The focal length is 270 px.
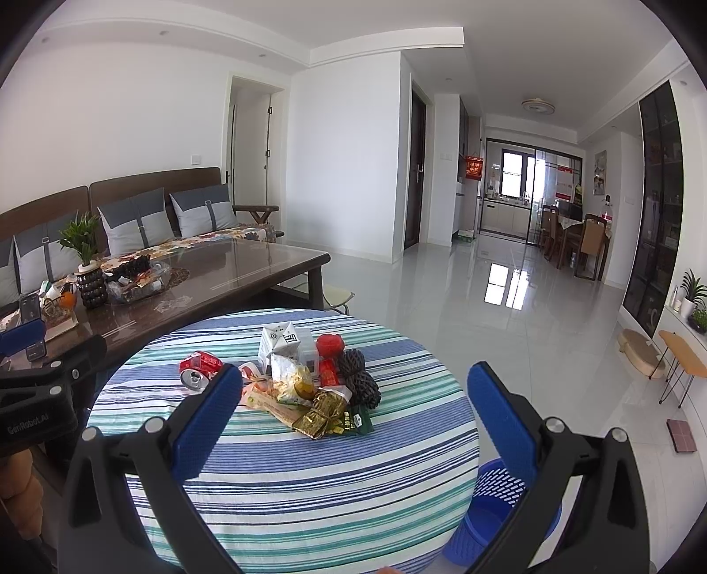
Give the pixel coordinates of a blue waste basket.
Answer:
(499, 508)

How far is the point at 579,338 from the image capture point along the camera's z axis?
4.744 ft

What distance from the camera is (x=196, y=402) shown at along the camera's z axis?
7.6 centimetres

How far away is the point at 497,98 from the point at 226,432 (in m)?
4.61

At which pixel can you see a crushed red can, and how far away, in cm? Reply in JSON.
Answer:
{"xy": [200, 368], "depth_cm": 39.3}

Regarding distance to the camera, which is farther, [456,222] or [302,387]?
[456,222]

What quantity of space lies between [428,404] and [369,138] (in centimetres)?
270.0

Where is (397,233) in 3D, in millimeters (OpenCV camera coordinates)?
(464, -627, 2772)

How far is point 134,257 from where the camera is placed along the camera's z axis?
1323mm

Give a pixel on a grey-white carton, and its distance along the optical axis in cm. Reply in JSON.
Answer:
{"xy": [283, 342], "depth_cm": 38.5}

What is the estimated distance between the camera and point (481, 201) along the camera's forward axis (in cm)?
456.0

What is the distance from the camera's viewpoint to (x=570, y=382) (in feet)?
3.45

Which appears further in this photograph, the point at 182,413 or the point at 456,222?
the point at 456,222

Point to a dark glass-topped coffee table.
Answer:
(199, 283)

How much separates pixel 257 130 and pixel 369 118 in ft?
4.96

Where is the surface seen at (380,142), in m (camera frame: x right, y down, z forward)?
(0.276, -1.518, 2.415)

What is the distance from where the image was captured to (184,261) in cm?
100.6

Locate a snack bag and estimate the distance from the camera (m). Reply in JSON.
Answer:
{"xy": [292, 380], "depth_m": 0.362}

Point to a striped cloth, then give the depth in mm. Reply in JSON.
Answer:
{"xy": [309, 468], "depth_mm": 283}

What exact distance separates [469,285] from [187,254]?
7.380 feet

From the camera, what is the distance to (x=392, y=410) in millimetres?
388

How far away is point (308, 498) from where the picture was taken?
24.2cm

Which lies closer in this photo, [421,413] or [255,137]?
[421,413]
